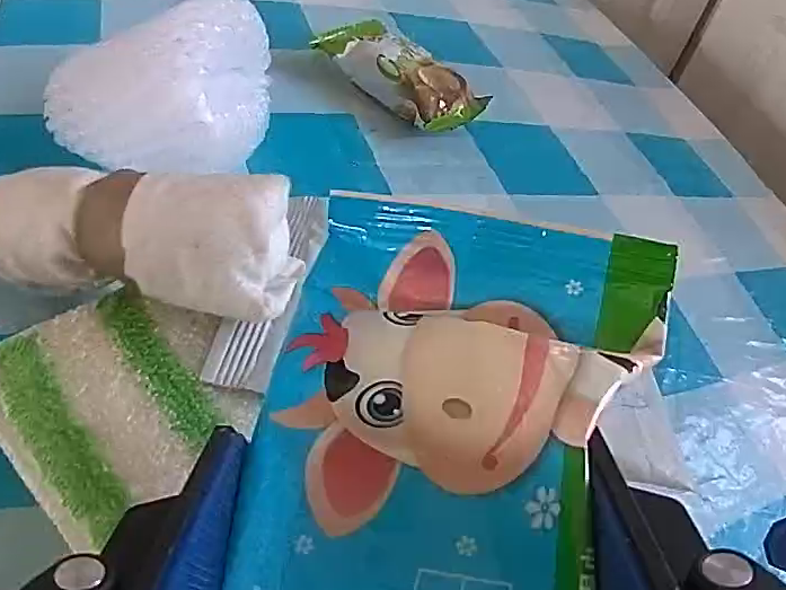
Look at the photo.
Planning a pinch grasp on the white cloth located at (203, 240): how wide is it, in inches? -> 1.6
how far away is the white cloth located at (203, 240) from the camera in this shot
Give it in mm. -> 160
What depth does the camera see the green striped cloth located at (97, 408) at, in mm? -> 152
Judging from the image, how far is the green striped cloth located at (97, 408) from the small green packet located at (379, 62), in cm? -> 21.0
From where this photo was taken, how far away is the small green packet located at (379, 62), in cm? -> 30.7
